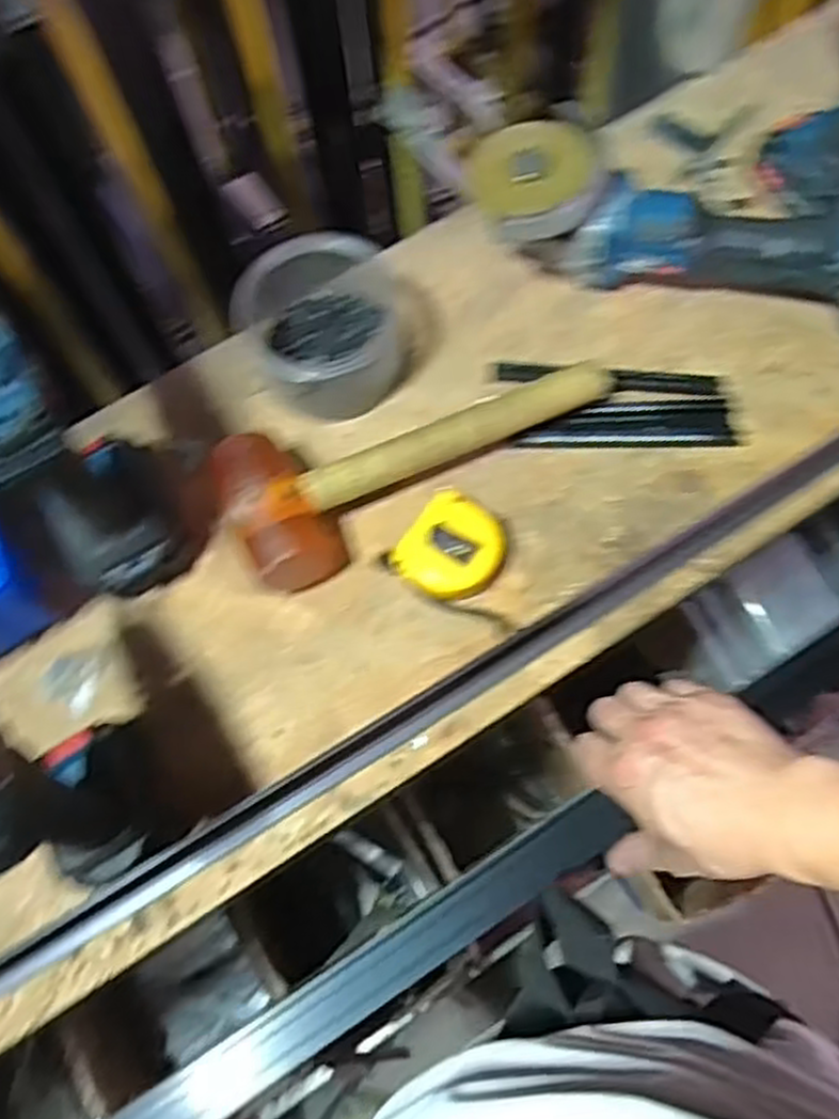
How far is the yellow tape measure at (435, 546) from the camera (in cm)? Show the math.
Edge pixels: (486, 508), (416, 590)
True size ≈ 7.6 cm
Size in the image = √((486 − 416)² + (590 − 508)²) = 108 px
Focal length ≈ 840 px
Depth = focal length × true size ÷ size in the image = 840 × 7.6 ÷ 108 = 59.1 cm
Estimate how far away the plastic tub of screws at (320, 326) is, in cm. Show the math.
Edge pixels: (276, 245), (377, 406)
True size ≈ 14.1 cm
Size in the image = √((377 − 276)² + (406 − 245)²) = 190 px
Depth = focal length × true size ÷ size in the image = 840 × 14.1 ÷ 190 = 62.3 cm
